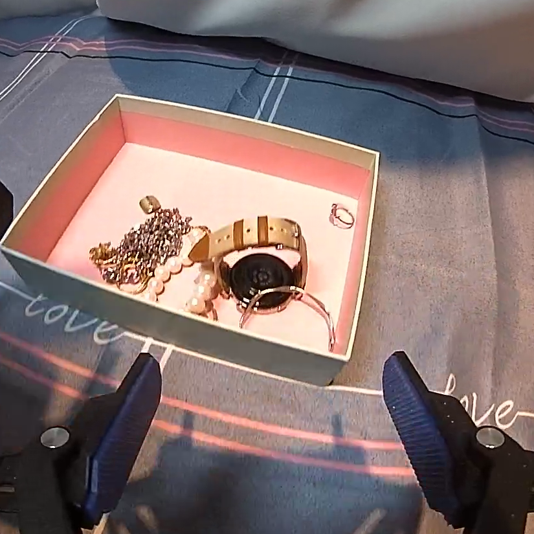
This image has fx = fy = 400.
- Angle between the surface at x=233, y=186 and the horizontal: 2 degrees
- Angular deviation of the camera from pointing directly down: 31 degrees
